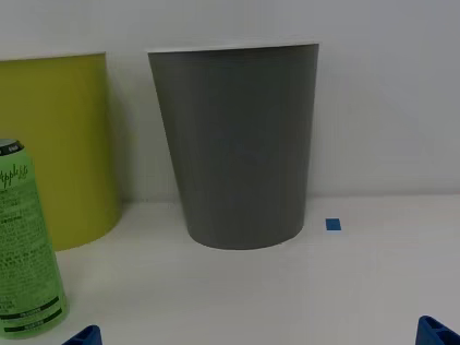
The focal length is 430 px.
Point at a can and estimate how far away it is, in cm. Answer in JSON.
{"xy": [32, 289], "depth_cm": 36.1}
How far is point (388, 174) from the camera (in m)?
0.666
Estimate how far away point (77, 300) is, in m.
0.429
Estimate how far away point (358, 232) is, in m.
0.554
